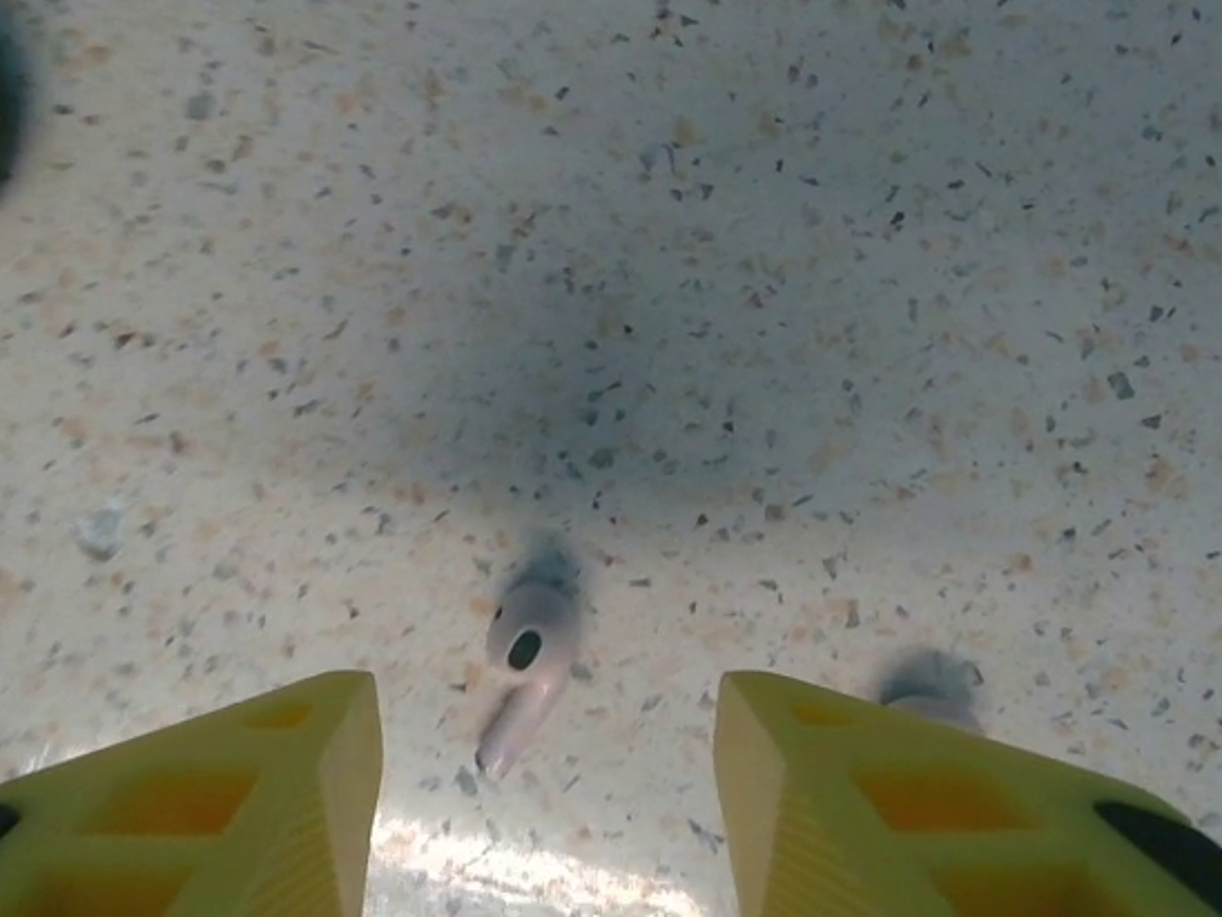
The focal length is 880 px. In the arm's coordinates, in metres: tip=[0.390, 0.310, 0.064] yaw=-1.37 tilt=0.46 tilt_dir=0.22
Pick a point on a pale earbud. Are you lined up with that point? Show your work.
Pale earbud: pixel (534, 639)
Spot straight below the gripper: (548, 626)
Offset right in the picture ~ -0.002 m
Offset up in the picture ~ -0.002 m
Picture right, in the arm's axes = (cos(yaw), sin(yaw)) = (cos(-1.37), sin(-1.37)) = (0.199, -0.980)
Picture up, in the arm's axes = (-sin(yaw), cos(yaw)) = (0.980, 0.199)
Move = offset right * picture right + offset up * picture up = -0.002 * (0.199, -0.980) + (-0.002) * (0.980, 0.199) = (-0.002, 0.002) m
Target = tip + move = (0.390, 0.310) + (-0.002, 0.002) = (0.388, 0.312) m
Length of the move = sqrt((-0.002)**2 + 0.002**2) = 0.003 m
Lined up (within 0.02 m)? 0.003 < 0.02, so yes
